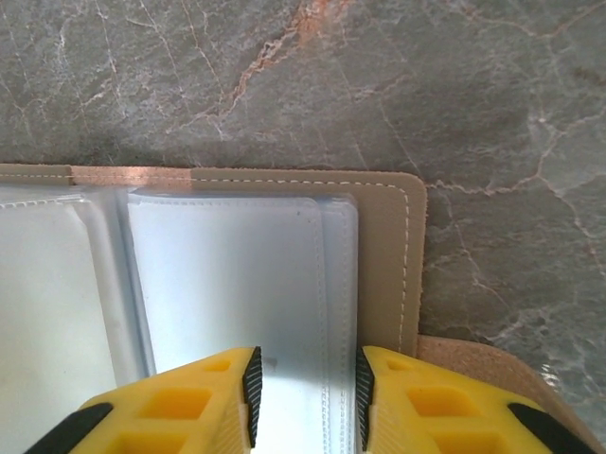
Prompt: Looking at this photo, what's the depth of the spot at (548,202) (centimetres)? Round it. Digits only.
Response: 8

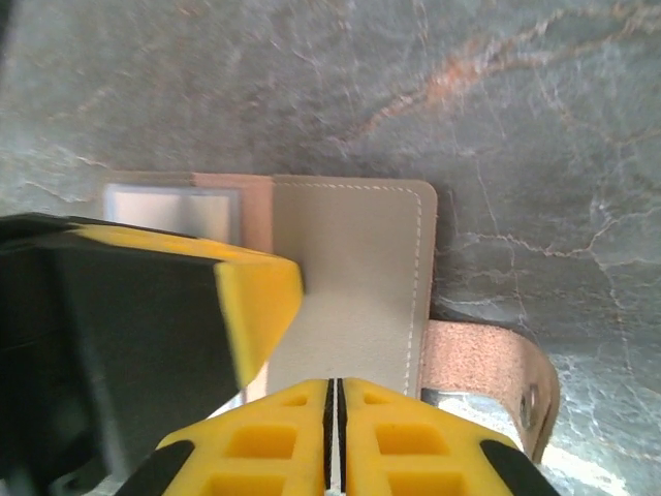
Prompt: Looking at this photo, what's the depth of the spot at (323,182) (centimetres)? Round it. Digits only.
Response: 14

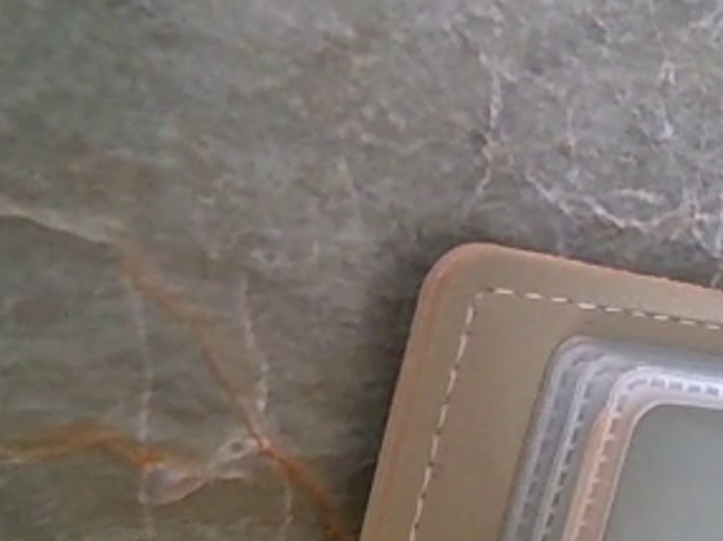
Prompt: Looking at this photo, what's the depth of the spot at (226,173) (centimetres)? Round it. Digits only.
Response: 8

